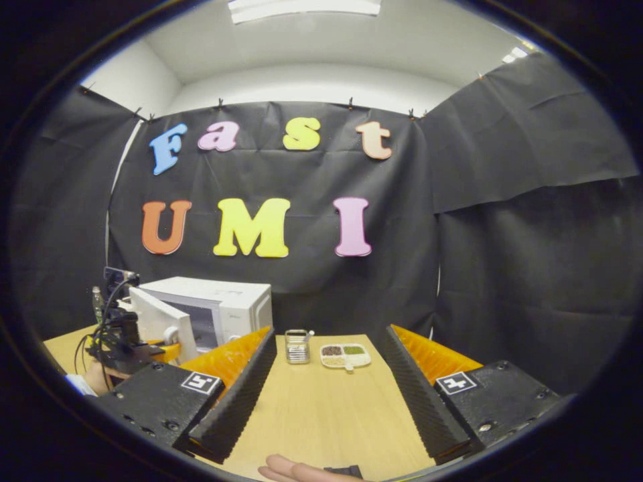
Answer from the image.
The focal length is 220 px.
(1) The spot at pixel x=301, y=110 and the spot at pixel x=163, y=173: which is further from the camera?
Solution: the spot at pixel x=301, y=110
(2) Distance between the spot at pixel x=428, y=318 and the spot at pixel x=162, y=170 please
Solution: 1.685 m
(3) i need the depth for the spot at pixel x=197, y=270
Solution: 0.903 m
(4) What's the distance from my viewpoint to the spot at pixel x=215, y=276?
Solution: 0.918 m
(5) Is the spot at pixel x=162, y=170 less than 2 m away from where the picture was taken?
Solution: yes
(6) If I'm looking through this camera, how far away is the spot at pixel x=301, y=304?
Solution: 0.930 m
